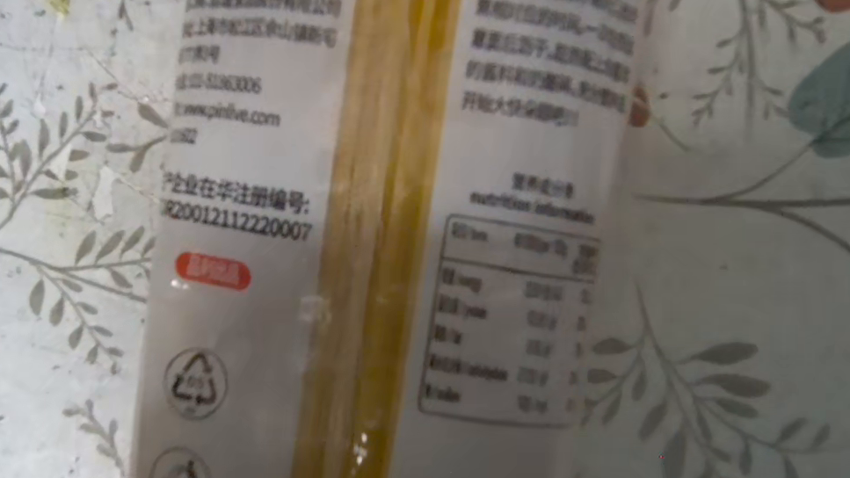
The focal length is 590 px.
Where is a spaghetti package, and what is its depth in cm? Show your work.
Position in the image: (408, 60)
Opposite edges: (162, 204), (599, 256)
Apparent size = sqrt((599 - 162)^2 + (256 - 204)^2) = 440 px
Real size: about 7.5 cm
Depth = focal length * real size / apparent size = 590 * 7.5 / 440 = 10.1 cm
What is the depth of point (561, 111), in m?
0.10
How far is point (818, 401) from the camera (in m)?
0.12
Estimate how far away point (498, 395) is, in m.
0.10
